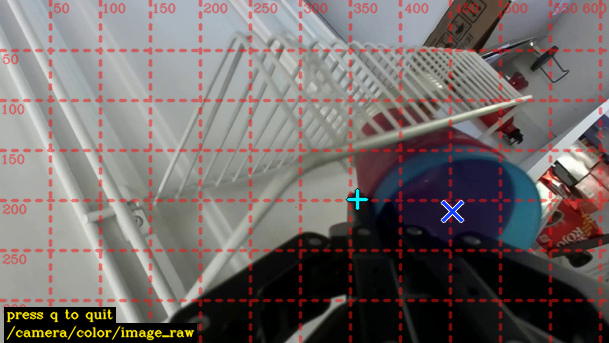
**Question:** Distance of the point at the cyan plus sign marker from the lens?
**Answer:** Estimated at 6 inches.

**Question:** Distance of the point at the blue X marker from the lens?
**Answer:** Estimated at 7 inches.

